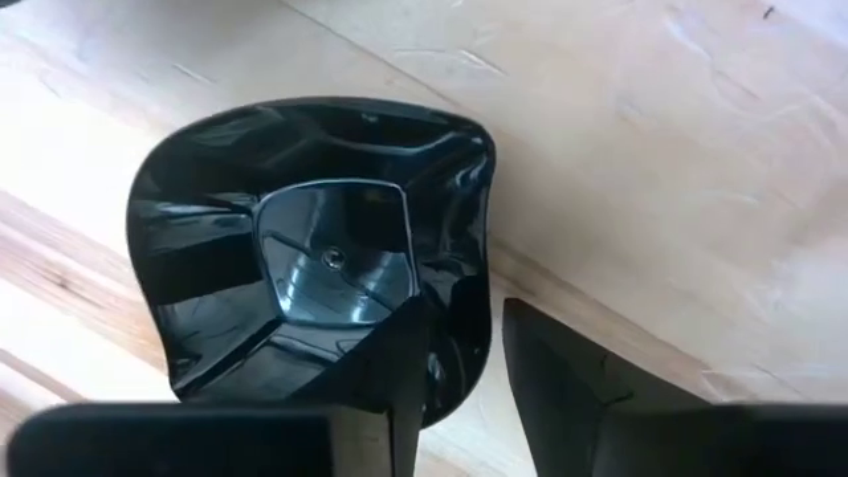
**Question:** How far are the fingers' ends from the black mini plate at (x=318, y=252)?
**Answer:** 0.040 m

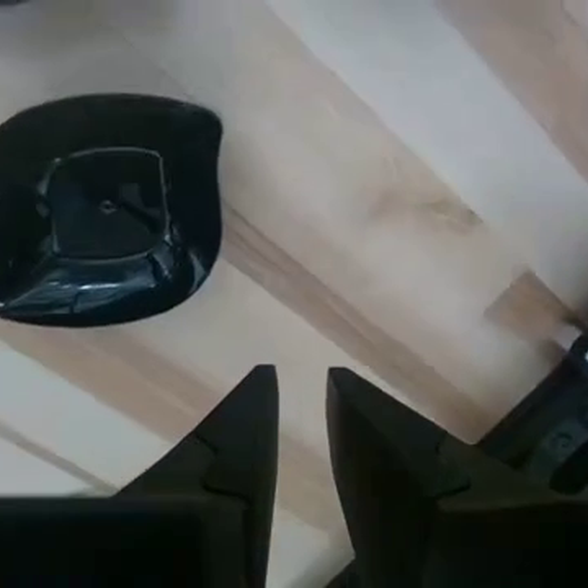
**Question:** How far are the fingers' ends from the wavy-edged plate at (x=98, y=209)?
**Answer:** 0.122 m

